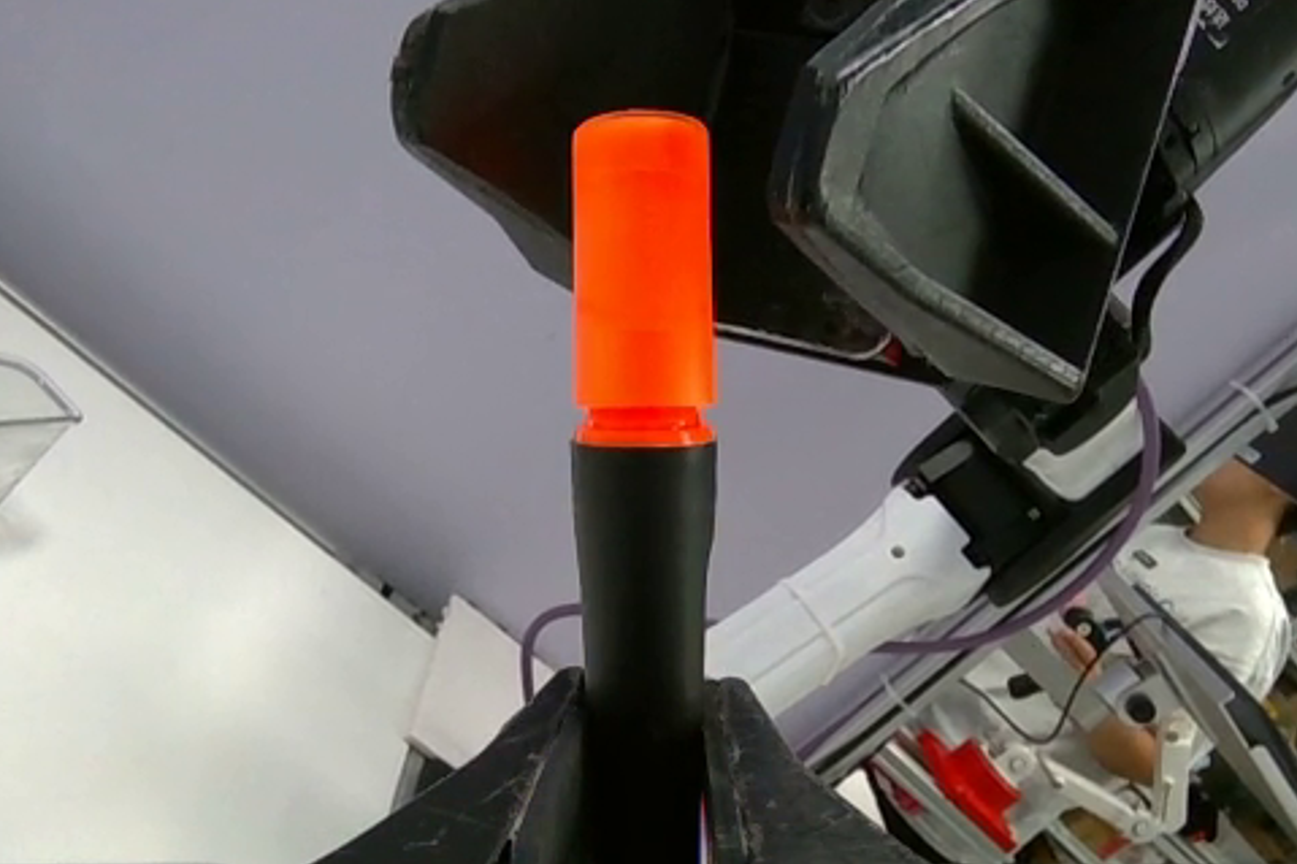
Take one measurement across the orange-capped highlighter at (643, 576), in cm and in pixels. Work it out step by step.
Physical span ~ 1.4 cm
Endpoints: (580, 576), (705, 576)
Apparent span = 705 - 580 = 125 px
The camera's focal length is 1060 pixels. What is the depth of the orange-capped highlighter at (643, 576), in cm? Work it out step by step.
Distance = focal length * physical span / apparent span = 1060 * 1.4 / 125 = 11.9 cm
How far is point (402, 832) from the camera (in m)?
0.088
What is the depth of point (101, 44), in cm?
61.8
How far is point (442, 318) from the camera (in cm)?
70.3
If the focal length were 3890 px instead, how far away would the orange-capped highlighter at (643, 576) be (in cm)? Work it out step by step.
Distance = focal length * physical span / apparent span = 3890 * 1.4 / 125 = 43.6 cm
